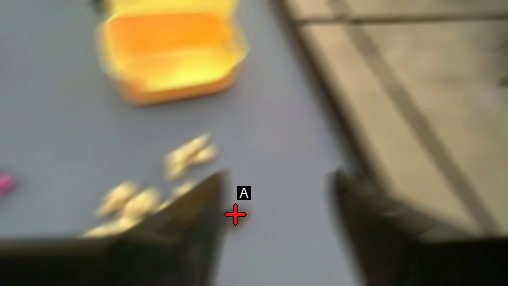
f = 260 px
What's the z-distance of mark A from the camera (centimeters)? 26.6 centimeters
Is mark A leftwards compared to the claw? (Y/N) Y
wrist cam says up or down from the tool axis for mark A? down
